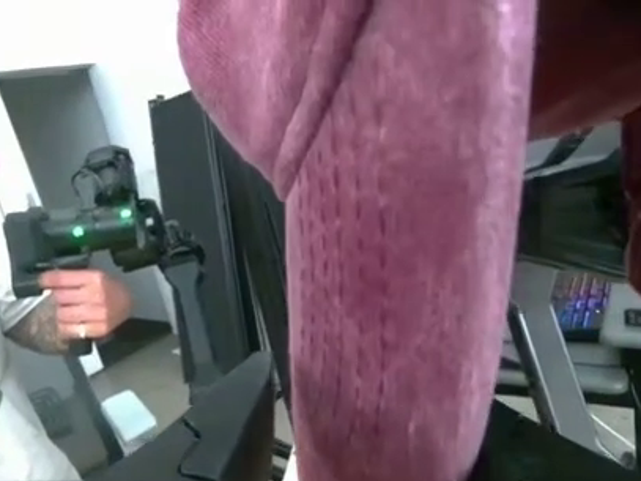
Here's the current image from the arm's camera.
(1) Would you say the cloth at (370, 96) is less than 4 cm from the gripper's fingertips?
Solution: No.
